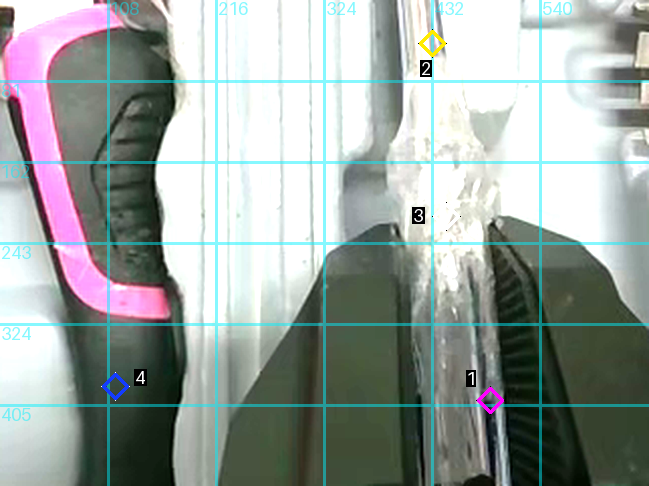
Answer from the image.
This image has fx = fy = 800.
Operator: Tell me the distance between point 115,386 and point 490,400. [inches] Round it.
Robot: 2
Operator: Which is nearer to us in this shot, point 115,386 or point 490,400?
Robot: point 490,400
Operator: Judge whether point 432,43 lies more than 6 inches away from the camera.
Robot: no
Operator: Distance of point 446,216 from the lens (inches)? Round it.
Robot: 4
